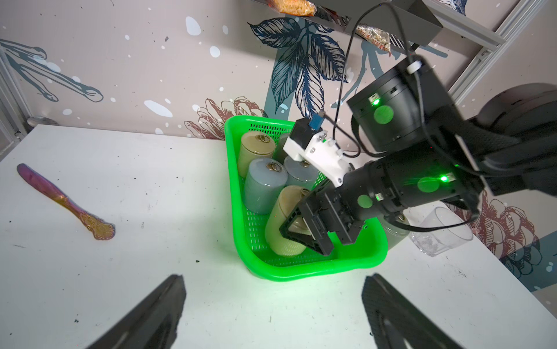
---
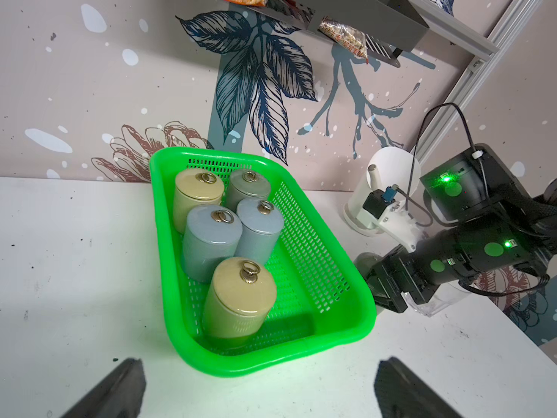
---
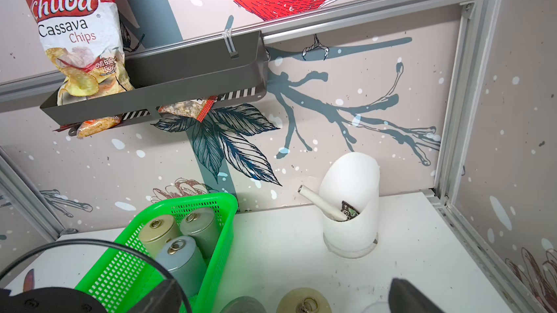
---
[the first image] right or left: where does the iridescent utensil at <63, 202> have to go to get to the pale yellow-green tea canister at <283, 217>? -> right
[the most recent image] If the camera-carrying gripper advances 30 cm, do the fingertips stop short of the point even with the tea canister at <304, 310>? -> No
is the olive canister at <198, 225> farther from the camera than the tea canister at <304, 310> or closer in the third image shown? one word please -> farther
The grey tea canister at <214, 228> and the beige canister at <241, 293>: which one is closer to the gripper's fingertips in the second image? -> beige canister
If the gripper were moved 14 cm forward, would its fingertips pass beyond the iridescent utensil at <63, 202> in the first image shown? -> No
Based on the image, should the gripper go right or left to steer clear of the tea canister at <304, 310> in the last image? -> left
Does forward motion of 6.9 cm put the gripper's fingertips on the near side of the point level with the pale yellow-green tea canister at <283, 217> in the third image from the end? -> Yes
